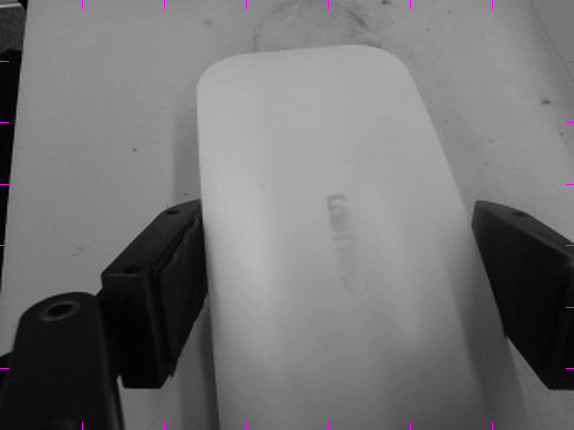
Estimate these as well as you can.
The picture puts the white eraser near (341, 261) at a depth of 0.080 metres.
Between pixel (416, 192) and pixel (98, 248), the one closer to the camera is pixel (416, 192).
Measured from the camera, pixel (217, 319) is 0.080 metres away.
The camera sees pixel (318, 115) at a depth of 0.094 metres.
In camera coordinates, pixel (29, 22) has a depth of 0.151 metres.
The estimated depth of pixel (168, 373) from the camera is 0.072 metres.
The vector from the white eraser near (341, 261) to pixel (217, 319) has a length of 0.028 metres.
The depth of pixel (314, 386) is 0.072 metres.
